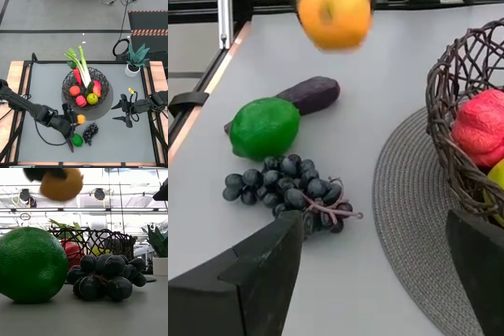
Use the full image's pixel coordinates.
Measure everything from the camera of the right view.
Seen from the wrist camera, the purple eggplant seen at [311, 92] is offset from the fingertips by 5.5 centimeters left.
From the end effector fingertips to the red fruit seen at [496, 126] it is 21.7 centimeters.
Counting only the direction the gripper points, the purple eggplant seen at [311, 92] is ahead of the jaw tips by 30.9 centimeters.
